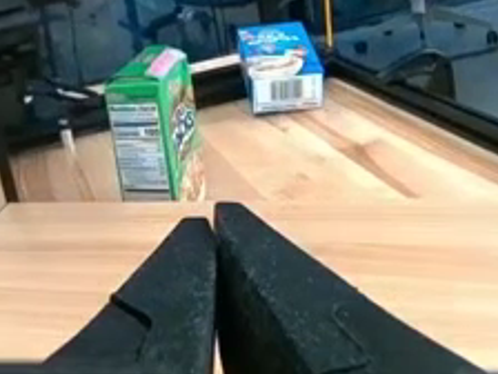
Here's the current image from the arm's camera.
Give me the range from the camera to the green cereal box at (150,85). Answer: 49.4 cm.
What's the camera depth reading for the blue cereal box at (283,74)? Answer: 71.0 cm.
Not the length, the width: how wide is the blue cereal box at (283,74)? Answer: 7.4 cm.
